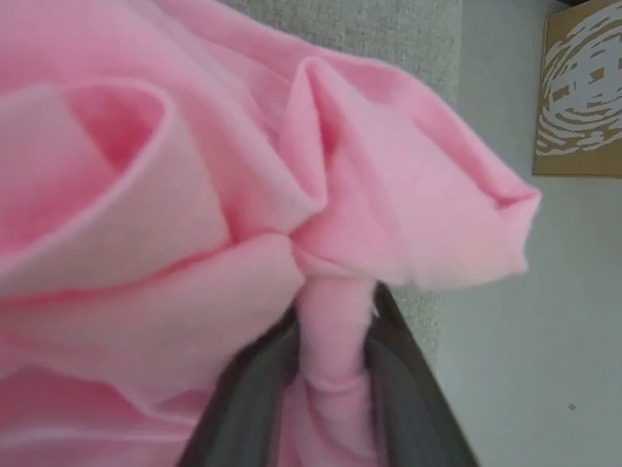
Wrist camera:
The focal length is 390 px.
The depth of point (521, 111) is 21.9 in.
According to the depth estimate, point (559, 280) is 23.4 in from the camera.
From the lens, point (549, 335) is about 23.6 in away.
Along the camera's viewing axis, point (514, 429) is 24.0 in out.
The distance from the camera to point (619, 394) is 26.1 in.
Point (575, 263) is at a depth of 23.6 in.
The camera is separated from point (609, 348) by 25.3 in.
